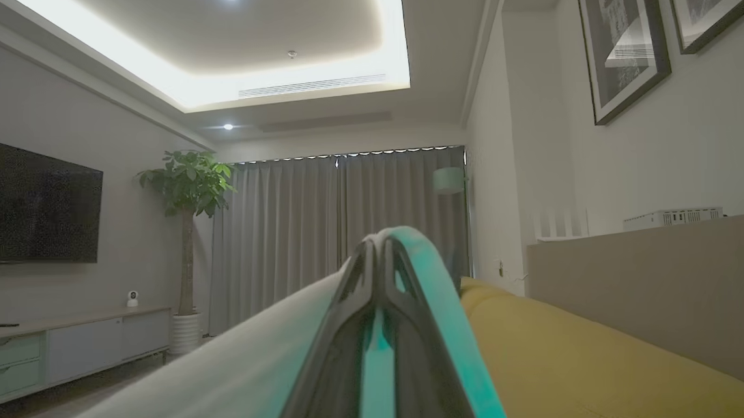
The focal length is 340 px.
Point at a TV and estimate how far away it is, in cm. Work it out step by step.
Pixel: (15, 203)
Edge pixels: (19, 263), (21, 149)
Apparent span = √((21 - 19)² + (263 - 149)²) = 114 px
Physical span ≈ 72.3 cm
Depth = focal length · physical span / apparent span = 340 · 72.3 / 114 = 215.6 cm
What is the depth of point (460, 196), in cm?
372.7
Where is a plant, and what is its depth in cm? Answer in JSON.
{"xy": [188, 183], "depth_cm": 329.6}
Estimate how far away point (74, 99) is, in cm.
246.3
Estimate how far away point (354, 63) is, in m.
2.802
